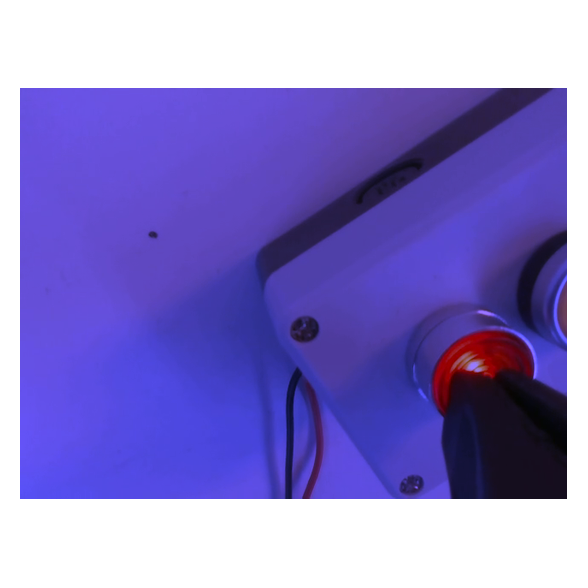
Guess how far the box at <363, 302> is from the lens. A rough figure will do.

About 0.12 meters.

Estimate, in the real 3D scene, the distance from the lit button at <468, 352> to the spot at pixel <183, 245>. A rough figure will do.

About 0.10 meters.

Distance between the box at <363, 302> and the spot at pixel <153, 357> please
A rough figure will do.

About 0.09 meters.

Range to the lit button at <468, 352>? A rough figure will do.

About 0.11 meters.

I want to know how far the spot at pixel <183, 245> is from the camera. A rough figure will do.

About 0.17 meters.

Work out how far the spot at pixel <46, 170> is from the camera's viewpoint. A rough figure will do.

About 0.16 meters.

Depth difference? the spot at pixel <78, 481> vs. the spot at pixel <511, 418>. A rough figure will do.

About 0.10 meters.

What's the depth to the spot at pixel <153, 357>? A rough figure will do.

About 0.18 meters.

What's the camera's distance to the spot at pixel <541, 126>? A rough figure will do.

About 0.11 meters.

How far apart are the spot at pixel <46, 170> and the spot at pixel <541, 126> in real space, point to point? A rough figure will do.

About 0.14 meters.

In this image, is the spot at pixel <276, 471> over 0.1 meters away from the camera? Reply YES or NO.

YES.

